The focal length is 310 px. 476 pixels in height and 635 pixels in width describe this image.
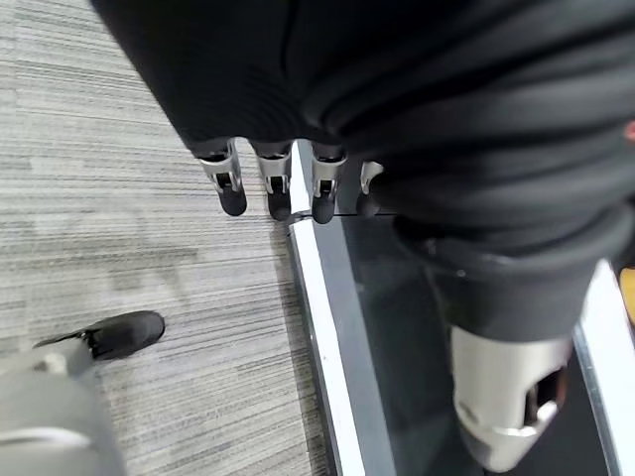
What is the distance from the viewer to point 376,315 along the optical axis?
1.980ft

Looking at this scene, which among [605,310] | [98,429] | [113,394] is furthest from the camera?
[113,394]

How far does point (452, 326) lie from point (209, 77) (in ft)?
0.238

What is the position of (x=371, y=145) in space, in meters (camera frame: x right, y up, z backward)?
(0.009, 0.022, -0.062)

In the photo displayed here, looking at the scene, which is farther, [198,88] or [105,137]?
[105,137]

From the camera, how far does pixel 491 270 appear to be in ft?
0.172

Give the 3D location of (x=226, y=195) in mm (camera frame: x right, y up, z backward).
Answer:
(-58, 36, -184)

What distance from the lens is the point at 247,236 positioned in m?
0.676

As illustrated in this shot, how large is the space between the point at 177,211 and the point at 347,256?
0.350 meters

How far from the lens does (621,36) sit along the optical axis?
38mm

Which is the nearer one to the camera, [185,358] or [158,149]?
[185,358]

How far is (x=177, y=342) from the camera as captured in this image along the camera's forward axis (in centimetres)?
57.3

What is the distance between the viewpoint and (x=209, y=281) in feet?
2.036

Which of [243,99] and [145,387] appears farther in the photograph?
[145,387]

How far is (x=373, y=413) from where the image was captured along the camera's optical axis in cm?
55.5

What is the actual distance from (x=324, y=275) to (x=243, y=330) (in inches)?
8.37

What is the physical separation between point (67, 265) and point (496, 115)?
66.2cm

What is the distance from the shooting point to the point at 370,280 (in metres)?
0.615

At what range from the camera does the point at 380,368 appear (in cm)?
58.3

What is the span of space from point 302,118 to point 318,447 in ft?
2.345

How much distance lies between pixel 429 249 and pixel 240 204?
0.159 m

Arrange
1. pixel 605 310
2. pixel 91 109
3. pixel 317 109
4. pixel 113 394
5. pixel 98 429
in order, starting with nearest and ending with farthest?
1. pixel 317 109
2. pixel 98 429
3. pixel 605 310
4. pixel 113 394
5. pixel 91 109

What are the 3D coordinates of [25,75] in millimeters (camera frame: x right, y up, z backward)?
(-539, 325, -553)
